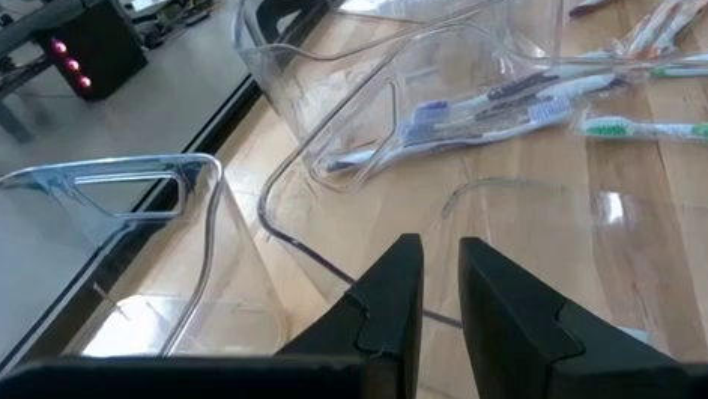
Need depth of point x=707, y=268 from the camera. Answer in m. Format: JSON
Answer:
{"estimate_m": 0.224}
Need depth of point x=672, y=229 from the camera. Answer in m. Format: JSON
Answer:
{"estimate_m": 0.247}
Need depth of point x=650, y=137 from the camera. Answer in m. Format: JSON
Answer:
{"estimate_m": 0.302}
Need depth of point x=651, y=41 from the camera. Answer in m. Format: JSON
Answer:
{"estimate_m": 0.366}
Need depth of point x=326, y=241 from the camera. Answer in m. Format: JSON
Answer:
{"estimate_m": 0.326}
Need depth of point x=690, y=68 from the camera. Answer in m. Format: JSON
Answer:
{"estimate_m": 0.337}
